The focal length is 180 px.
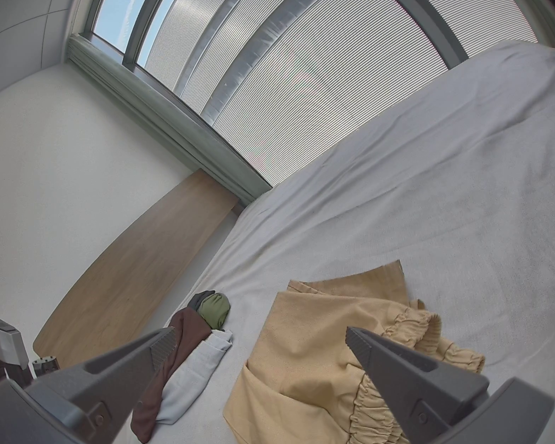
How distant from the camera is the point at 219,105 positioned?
1.091 metres

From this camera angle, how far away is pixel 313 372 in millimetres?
146

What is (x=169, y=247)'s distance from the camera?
908 mm

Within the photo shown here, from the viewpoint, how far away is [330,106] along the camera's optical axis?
92.5cm

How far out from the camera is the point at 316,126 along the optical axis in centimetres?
101.6

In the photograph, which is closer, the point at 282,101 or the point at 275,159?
the point at 282,101

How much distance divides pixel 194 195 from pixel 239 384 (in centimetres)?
117.7

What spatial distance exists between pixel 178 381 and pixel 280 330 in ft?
0.980

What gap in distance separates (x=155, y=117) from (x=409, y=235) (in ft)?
4.981

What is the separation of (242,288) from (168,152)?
130.6cm

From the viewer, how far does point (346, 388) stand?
0.106 metres

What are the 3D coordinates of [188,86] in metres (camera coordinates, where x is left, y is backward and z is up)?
(0.600, -1.049, 0.972)

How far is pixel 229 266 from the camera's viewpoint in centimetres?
67.3

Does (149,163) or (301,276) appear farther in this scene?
(149,163)

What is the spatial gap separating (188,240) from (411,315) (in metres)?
1.084

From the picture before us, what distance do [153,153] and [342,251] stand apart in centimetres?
144.8

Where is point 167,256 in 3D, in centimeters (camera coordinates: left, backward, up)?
(59.5, -87.9, -18.0)

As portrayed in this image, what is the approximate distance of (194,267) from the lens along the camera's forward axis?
0.969 meters

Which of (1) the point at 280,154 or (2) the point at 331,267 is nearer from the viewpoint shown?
(2) the point at 331,267

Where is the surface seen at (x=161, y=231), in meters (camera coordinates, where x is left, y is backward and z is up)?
(0.652, -0.917, -0.048)

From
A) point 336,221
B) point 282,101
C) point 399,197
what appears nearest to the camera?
point 399,197

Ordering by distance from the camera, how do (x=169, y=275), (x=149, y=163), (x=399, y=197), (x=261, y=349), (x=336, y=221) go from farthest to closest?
(x=149, y=163) > (x=169, y=275) > (x=336, y=221) > (x=399, y=197) > (x=261, y=349)

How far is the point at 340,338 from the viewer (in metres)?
0.158
